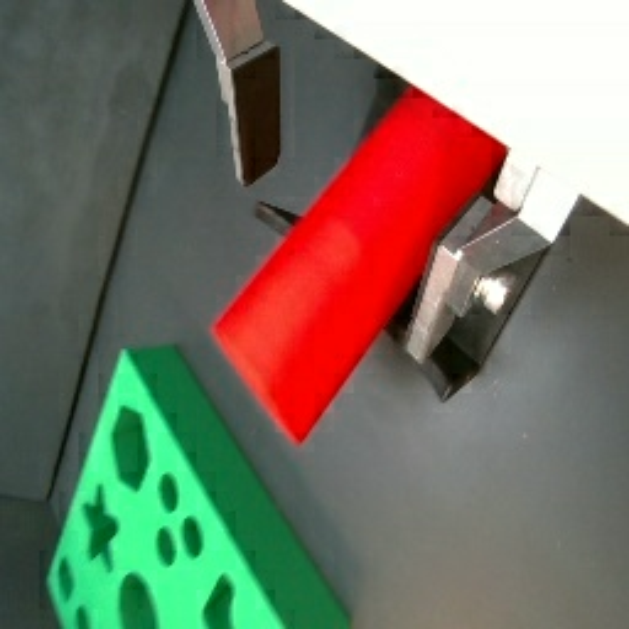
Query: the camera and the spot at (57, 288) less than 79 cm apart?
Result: yes
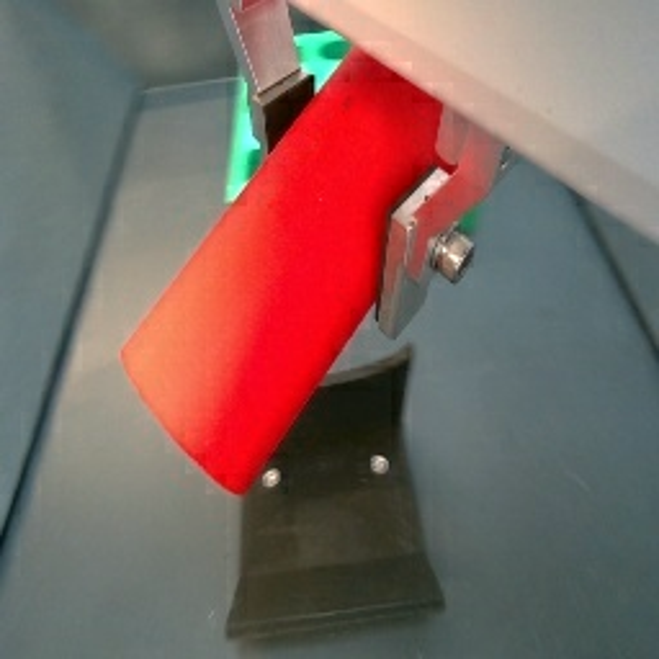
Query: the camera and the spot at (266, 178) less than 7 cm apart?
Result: no
